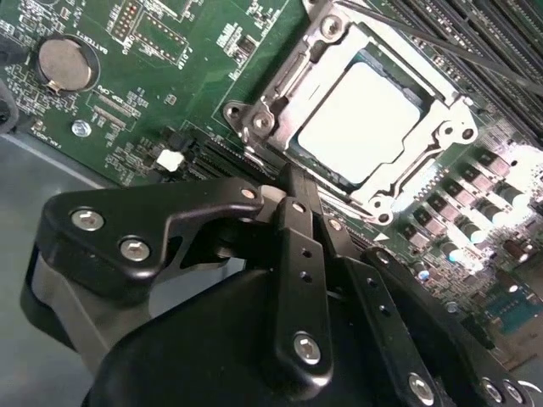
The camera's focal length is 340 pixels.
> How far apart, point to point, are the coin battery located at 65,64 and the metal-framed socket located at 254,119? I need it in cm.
8.1 cm
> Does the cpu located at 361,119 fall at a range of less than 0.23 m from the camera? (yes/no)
yes
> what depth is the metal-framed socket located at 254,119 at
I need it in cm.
14.8 cm
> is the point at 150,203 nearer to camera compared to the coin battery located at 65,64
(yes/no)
yes
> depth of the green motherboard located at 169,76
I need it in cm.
14.5 cm
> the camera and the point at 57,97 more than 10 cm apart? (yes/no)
yes
